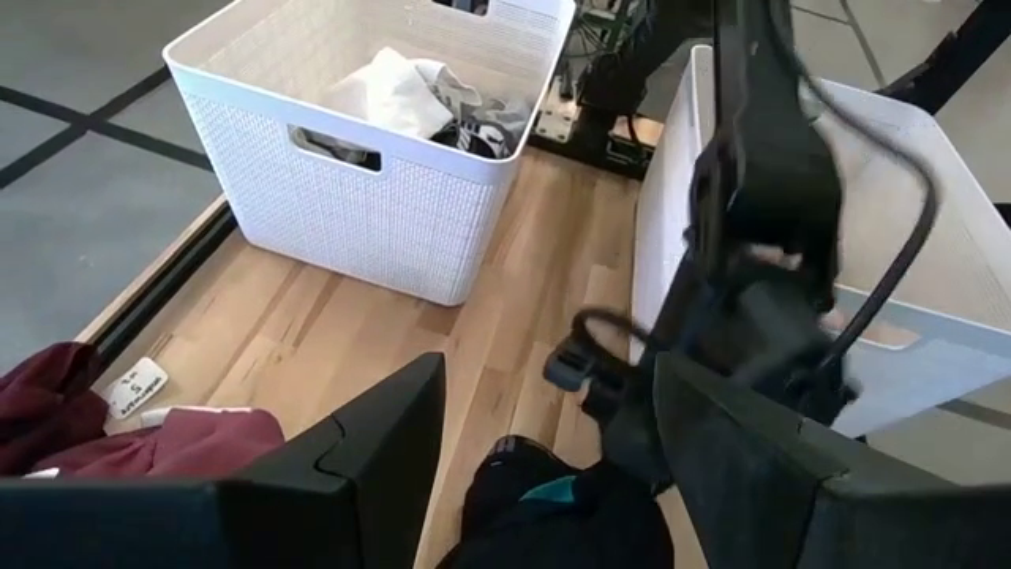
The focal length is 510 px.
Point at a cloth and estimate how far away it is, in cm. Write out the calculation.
Position in the image: (54, 411)
Endpoints: (53, 346), (53, 452)
Size in the image = 452 - 346 = 106 px
Real size ≈ 7.3 cm
Distance = focal length * real size / size in the image = 510 * 7.3 / 106 = 35.1 cm
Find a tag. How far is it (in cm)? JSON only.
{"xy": [142, 381], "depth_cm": 44.0}
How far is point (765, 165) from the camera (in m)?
0.264
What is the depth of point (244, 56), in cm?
49.3
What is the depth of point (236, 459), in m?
0.336
